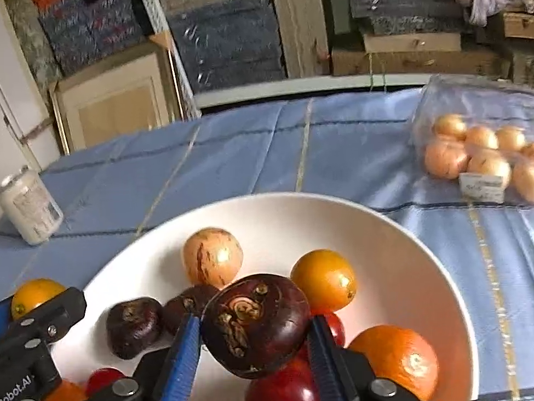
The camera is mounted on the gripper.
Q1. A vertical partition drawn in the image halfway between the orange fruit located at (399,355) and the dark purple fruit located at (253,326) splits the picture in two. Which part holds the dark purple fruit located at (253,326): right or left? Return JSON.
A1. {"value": "left"}

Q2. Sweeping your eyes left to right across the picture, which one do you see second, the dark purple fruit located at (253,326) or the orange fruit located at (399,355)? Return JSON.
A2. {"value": "the orange fruit"}

